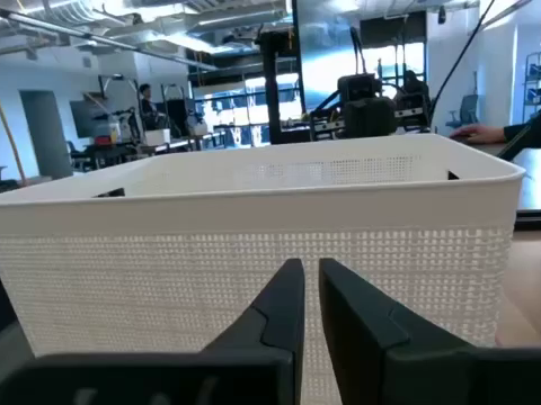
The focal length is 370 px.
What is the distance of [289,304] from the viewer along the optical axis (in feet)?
0.25

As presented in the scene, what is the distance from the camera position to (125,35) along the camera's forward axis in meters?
4.49

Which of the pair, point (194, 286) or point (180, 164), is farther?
point (180, 164)

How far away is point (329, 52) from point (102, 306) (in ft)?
3.70

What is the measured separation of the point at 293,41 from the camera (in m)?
1.10

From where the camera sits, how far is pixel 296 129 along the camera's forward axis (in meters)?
1.23

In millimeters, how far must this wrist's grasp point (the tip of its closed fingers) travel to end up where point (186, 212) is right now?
125

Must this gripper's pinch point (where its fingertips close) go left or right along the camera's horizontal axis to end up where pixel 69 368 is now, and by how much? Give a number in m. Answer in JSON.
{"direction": "left", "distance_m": 0.030}

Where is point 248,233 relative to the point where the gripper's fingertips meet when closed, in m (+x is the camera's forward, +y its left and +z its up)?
(0.107, 0.024, 0.002)

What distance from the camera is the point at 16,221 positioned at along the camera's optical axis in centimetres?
23.6

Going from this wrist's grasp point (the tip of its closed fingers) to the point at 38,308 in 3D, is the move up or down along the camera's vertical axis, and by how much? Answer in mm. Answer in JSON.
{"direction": "down", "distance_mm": 56}

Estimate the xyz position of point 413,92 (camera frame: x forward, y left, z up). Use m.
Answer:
(0.580, -0.227, 0.175)

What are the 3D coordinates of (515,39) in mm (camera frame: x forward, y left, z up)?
(3755, -2547, 1692)

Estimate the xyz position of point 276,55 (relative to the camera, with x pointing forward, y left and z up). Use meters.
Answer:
(1.239, -0.021, 0.498)

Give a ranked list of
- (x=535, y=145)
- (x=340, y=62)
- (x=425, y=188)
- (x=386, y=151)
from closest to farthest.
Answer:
(x=425, y=188) → (x=386, y=151) → (x=535, y=145) → (x=340, y=62)

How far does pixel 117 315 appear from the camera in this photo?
0.826 feet

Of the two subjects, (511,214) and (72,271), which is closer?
(511,214)

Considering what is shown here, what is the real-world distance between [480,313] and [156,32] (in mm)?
5053

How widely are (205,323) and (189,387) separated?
0.22 meters

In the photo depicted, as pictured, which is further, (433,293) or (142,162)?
(142,162)

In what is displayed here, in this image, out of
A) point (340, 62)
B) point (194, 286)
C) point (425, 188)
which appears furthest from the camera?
point (340, 62)

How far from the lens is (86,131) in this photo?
151.65 inches

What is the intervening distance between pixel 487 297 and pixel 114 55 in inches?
213.56

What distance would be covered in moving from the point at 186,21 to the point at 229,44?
1.877ft

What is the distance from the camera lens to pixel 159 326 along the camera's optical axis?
249 mm

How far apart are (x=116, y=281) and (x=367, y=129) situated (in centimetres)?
42.2

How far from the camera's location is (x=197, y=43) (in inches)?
183.64
